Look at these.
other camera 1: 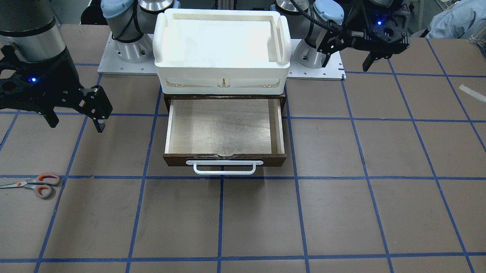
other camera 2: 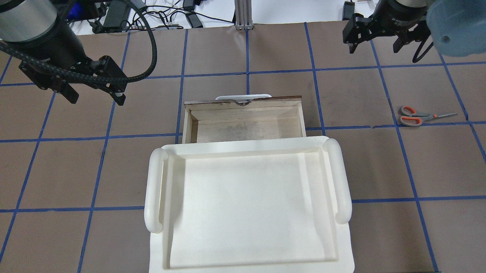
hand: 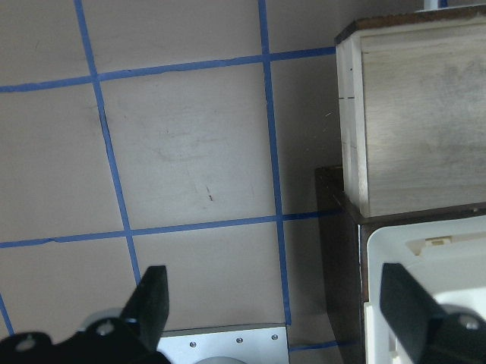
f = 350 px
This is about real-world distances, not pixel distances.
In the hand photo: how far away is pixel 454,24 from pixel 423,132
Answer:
about 10.8 cm
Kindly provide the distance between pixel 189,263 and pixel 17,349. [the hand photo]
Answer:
about 47.5 cm
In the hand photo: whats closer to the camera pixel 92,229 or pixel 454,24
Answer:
pixel 454,24
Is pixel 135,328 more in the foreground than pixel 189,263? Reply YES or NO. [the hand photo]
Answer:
YES
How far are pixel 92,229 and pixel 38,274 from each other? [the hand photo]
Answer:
about 12.2 cm
